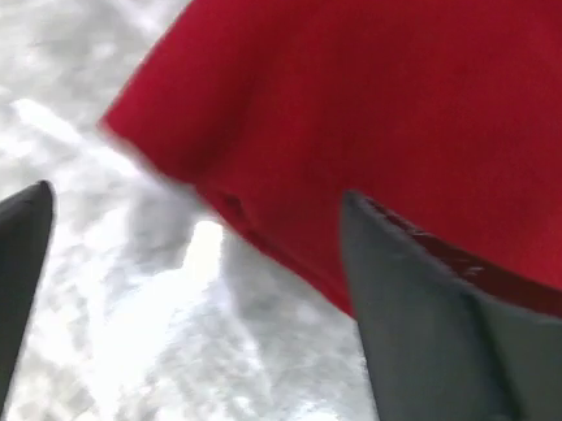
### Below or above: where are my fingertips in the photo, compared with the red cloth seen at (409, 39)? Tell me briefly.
The fingertips appear below the red cloth seen at (409, 39) in the photo.

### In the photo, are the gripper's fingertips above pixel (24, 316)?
yes

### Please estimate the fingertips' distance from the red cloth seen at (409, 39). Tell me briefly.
approx 10.6 centimeters

